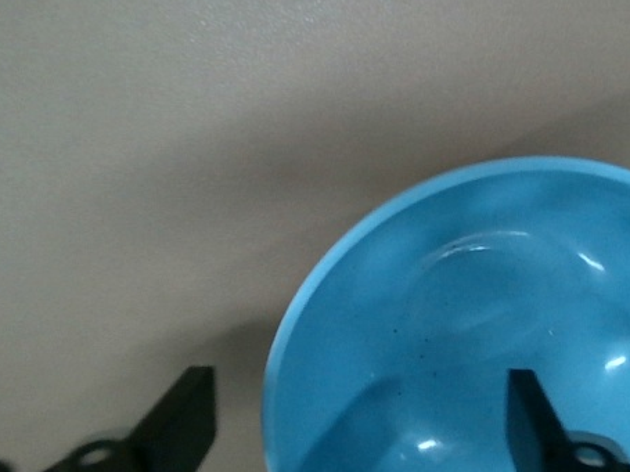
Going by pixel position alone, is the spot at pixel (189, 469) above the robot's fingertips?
No
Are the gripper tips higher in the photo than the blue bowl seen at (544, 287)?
No
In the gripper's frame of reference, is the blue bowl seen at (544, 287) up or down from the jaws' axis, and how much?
Up 2.6 cm
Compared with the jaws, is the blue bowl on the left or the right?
Right
